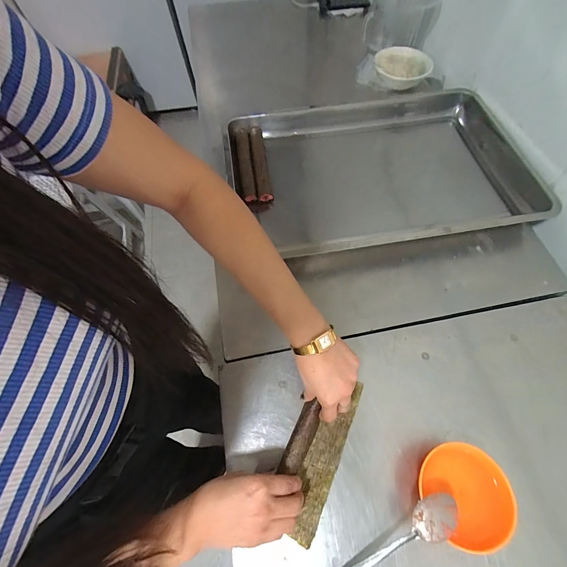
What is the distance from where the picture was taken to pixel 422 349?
452 millimetres

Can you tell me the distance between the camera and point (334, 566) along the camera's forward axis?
1.124 ft

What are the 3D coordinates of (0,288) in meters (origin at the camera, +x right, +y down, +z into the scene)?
(-0.133, 0.003, 0.144)

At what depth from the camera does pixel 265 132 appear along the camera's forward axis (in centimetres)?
67.7

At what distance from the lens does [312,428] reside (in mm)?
390

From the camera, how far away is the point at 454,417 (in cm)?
41.0

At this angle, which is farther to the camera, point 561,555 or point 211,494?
point 561,555

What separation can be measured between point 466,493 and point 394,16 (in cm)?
94.6

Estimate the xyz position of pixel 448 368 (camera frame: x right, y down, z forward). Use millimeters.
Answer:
(250, 128, 438)

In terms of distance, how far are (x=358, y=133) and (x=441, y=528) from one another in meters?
0.717

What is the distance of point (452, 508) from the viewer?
0.328 m

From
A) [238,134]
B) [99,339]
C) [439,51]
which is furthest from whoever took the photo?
[439,51]

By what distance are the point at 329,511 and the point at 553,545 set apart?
0.897 feet

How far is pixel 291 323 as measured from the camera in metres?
0.337

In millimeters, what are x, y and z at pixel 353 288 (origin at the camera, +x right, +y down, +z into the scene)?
(123, 9, 512)

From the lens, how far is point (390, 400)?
42.8 cm

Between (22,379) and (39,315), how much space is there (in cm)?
3.2

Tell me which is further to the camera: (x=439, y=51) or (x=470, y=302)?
(x=439, y=51)

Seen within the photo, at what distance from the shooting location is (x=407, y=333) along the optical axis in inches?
18.22

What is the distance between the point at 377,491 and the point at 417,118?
738mm

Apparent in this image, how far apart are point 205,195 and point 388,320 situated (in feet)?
1.111

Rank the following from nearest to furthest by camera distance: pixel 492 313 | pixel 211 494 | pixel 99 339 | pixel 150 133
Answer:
pixel 99 339, pixel 150 133, pixel 211 494, pixel 492 313

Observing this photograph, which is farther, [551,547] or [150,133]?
[551,547]
